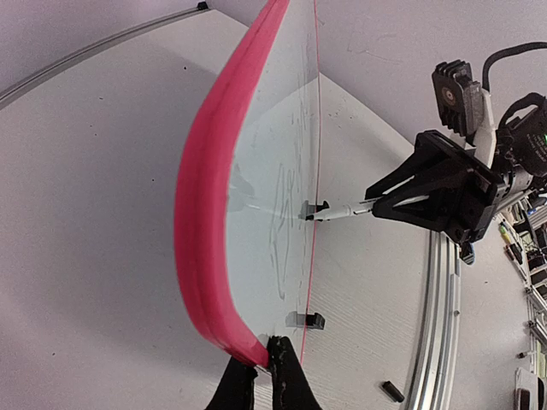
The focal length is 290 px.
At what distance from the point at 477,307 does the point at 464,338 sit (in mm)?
102

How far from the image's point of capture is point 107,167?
31.5 cm

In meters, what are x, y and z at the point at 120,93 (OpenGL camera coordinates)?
(-0.221, 0.161, -0.383)

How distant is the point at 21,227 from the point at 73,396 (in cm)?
18.1

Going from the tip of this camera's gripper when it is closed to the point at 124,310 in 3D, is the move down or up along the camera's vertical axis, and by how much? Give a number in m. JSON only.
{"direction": "down", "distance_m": 0.057}

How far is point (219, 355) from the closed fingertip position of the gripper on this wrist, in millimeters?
205

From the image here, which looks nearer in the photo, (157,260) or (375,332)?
(157,260)

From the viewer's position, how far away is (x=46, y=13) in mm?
303

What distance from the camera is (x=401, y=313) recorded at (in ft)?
1.270

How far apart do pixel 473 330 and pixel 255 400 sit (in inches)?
18.23

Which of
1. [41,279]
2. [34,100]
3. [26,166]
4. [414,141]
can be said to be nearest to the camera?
[41,279]

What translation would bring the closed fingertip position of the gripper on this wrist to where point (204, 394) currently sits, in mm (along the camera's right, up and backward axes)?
(-60, -138, -143)

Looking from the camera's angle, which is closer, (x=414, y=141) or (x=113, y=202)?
(x=113, y=202)

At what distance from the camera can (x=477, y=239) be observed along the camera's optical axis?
8.36 inches

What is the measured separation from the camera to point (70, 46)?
396 millimetres

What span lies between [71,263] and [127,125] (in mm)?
202

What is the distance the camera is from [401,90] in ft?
2.137

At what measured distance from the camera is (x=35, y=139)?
0.941ft

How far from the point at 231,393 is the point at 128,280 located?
0.798 feet

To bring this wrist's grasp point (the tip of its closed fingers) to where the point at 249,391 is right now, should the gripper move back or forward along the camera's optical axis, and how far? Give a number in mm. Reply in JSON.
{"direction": "back", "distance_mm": 27}

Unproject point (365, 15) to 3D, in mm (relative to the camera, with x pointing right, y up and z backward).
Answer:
(235, 436, -567)

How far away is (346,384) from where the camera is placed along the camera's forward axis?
296 mm

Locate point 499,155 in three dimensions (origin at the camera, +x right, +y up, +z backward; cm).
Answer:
(22.7, 4.3, -21.8)

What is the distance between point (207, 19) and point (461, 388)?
0.952 metres

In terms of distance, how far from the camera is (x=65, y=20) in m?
0.348

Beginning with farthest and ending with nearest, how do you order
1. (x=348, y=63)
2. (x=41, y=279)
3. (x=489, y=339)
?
(x=348, y=63) > (x=489, y=339) > (x=41, y=279)

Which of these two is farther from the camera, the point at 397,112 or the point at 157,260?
the point at 397,112
